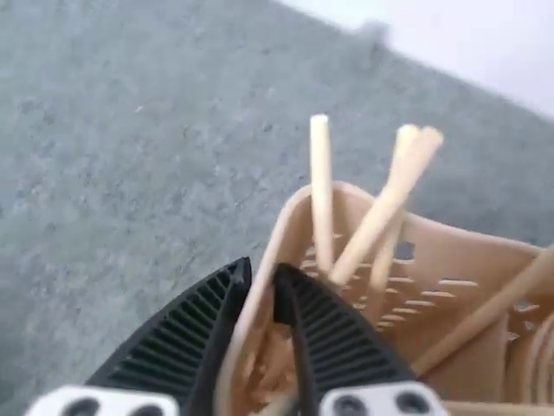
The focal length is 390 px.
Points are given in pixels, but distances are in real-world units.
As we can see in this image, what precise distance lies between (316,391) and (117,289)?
0.221 meters

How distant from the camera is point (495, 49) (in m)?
0.296

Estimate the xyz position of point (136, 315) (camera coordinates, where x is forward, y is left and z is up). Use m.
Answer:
(0.261, 0.091, -0.074)

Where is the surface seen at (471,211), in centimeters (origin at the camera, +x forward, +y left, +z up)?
(28.1, -14.1, -0.6)

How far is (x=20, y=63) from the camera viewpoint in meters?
0.335

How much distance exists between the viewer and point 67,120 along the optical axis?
314 millimetres

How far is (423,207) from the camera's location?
28.6cm

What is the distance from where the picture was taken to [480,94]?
0.311m

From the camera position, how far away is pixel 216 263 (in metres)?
0.270

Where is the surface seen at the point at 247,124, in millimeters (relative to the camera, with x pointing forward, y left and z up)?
(307, 20, 62)

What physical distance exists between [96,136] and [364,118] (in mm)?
210

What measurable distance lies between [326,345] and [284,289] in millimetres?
27

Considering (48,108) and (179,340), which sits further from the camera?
(48,108)

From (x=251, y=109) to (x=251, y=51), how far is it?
0.055m

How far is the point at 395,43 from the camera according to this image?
31.9 centimetres

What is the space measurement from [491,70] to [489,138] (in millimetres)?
53

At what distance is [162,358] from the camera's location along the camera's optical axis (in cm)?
8.7

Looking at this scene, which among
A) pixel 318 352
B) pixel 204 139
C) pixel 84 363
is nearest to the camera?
pixel 318 352

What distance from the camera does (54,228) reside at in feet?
0.935

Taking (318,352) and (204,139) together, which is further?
(204,139)

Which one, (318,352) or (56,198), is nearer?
(318,352)

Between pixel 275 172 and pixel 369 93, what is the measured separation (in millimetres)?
102

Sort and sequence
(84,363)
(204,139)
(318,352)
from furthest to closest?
(204,139) → (84,363) → (318,352)
